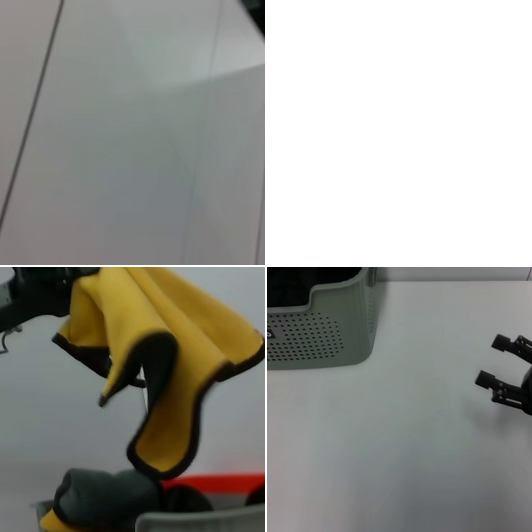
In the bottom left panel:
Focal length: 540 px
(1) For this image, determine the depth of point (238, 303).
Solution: Its depth is about 714 millimeters.
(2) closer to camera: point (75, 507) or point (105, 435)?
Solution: It's point (75, 507).
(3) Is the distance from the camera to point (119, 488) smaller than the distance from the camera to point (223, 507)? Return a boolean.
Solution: true
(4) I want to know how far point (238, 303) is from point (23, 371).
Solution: ~320 millimeters
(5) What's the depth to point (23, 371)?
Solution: About 799 millimeters.
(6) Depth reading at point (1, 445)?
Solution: 767 millimeters from the camera.
